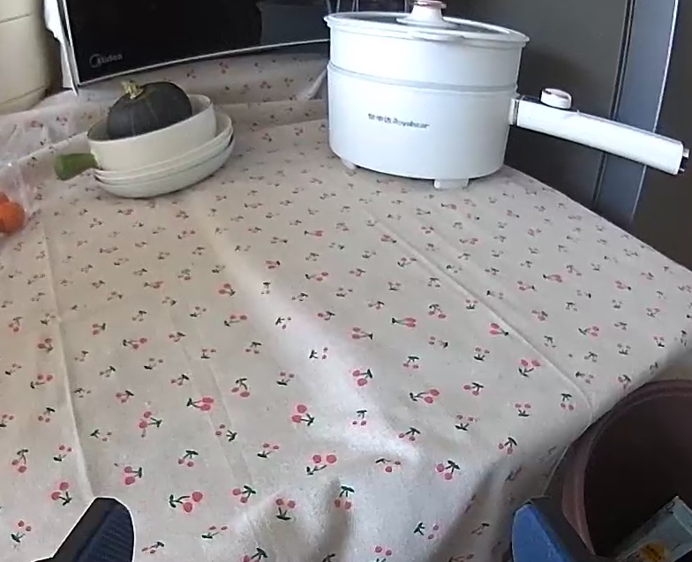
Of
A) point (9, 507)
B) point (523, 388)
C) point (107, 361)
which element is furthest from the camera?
point (107, 361)

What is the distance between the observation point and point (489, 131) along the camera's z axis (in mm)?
571

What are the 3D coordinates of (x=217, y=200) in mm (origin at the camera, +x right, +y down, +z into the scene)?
(-133, -86, 552)

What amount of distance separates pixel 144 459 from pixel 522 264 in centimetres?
34.2

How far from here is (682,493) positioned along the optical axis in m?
0.407

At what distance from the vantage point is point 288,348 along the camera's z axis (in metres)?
0.369

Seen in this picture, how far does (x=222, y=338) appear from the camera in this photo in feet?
1.247

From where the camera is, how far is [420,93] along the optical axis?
1.741ft

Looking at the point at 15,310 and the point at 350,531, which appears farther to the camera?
the point at 15,310

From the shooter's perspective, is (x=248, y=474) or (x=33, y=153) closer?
(x=248, y=474)

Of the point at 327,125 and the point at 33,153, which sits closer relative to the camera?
the point at 33,153

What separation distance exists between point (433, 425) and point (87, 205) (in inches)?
18.28

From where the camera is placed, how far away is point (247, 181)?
1.946 feet

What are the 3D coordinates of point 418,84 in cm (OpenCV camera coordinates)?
(7.4, -20.2, 52.6)

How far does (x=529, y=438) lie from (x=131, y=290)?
328 millimetres

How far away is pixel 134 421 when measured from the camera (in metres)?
0.314

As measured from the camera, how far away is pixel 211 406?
0.325 metres

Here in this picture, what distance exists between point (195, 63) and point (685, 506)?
0.758 metres

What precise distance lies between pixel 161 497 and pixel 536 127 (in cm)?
53.0

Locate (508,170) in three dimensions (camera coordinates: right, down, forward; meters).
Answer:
(0.204, -0.143, 0.655)

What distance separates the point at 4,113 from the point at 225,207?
0.380 m

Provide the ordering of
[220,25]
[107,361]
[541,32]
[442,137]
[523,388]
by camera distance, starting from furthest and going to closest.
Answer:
1. [541,32]
2. [220,25]
3. [442,137]
4. [107,361]
5. [523,388]

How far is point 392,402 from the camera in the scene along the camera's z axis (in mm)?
311
